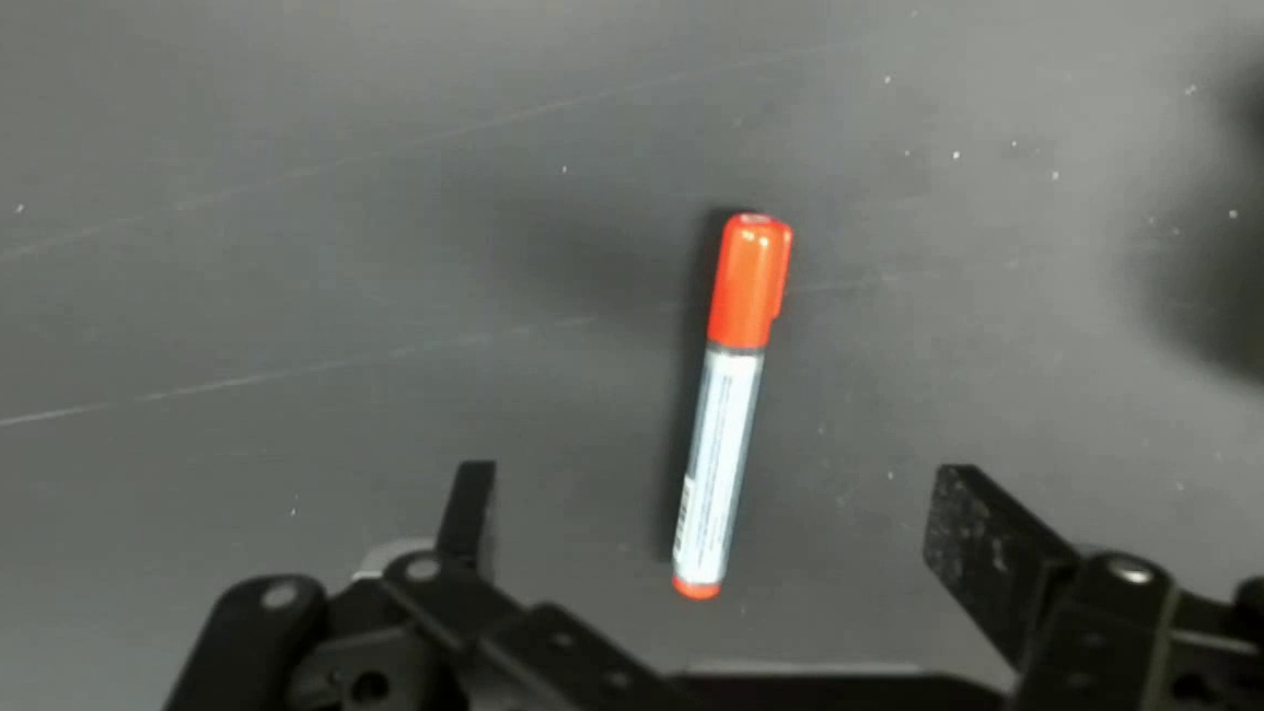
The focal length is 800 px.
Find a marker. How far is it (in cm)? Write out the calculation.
Location: (755, 247)
Endpoints: (699, 401), (753, 411)
Size in the image = sqrt((753 - 699)**2 + (411 - 401)**2) = 55 px
True size ~ 1.7 cm
Distance from the camera = focal length * true size / size in the image = 800 * 1.7 / 55 = 24.7 cm
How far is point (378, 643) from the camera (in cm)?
11.2
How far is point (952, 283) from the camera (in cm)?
24.4
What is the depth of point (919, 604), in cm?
29.8
